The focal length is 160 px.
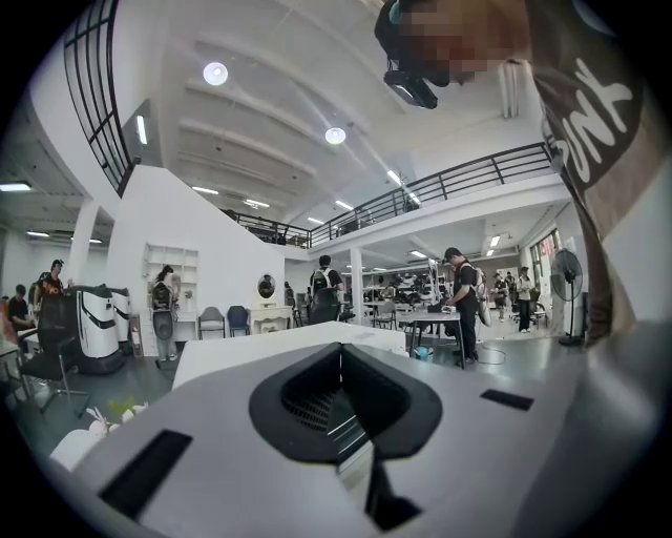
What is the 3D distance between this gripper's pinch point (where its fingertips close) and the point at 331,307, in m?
1.420

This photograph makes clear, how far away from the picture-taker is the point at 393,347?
31.6 centimetres

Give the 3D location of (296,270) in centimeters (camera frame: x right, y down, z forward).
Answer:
(-155.2, 10.5, 595.2)

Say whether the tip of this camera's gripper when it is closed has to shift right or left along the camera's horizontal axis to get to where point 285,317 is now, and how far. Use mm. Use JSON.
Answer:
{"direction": "left", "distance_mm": 1233}

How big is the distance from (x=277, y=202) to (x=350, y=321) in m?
6.375

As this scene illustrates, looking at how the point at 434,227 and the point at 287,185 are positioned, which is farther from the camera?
the point at 287,185

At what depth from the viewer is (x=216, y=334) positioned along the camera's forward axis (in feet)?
8.520

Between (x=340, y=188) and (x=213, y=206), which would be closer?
(x=213, y=206)

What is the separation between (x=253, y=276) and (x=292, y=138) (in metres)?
4.526

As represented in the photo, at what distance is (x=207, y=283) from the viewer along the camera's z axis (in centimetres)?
264.5

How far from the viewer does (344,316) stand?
4.076 meters

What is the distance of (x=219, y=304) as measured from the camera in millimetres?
2798

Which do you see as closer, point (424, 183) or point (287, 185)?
point (424, 183)

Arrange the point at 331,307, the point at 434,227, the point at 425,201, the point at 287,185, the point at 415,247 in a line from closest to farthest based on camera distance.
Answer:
the point at 331,307 → the point at 434,227 → the point at 425,201 → the point at 415,247 → the point at 287,185

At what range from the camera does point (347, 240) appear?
4.826 metres

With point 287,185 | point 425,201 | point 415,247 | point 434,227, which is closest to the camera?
point 434,227

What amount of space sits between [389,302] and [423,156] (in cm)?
429.6

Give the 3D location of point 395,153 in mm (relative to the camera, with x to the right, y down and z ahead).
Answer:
(1947, -3826, 4480)

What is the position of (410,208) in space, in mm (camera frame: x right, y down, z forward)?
(2131, -1738, 4253)

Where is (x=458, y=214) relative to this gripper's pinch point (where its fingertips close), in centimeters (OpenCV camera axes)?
(244.4, -112.8, 256.3)

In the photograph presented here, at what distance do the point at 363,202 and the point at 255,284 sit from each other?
231.25 inches

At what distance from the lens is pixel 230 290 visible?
300.7cm

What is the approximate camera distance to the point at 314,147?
182.09 inches

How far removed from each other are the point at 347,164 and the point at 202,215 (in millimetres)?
4893

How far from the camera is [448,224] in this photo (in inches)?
114.15

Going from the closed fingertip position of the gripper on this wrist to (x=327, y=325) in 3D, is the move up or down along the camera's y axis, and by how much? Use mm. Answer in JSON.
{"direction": "down", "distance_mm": 124}

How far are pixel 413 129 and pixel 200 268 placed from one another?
6480 millimetres
